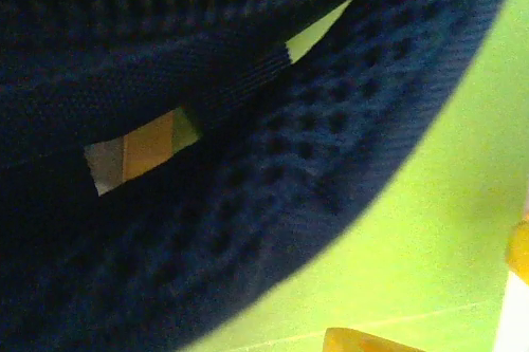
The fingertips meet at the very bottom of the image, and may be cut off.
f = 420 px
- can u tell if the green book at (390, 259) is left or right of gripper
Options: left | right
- right
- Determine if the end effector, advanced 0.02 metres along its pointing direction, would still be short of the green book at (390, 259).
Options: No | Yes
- Yes
